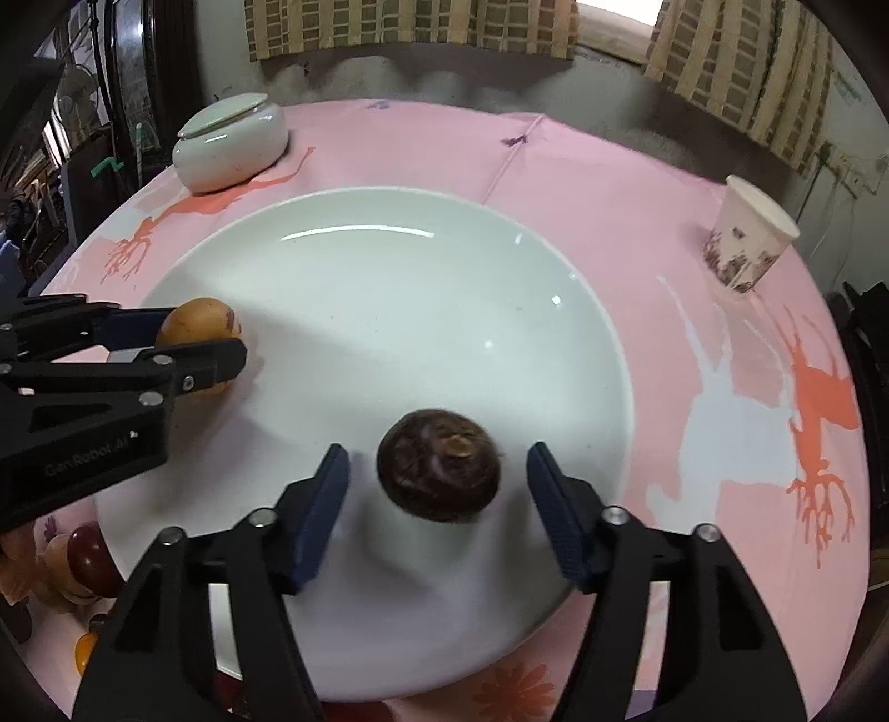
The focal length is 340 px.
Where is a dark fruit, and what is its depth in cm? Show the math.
Pixel: (436, 460)
Edges: (376, 465), (499, 465)
Size in pixels = 499 − 376 = 123 px
Physical size ≈ 4.2 cm
Distance = focal length × physical size ÷ size in pixels = 340 × 4.2 ÷ 123 = 11.6 cm
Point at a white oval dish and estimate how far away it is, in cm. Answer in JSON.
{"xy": [378, 304], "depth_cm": 17.8}
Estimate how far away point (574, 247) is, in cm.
21.1
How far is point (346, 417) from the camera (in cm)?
14.3
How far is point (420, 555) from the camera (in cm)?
11.2
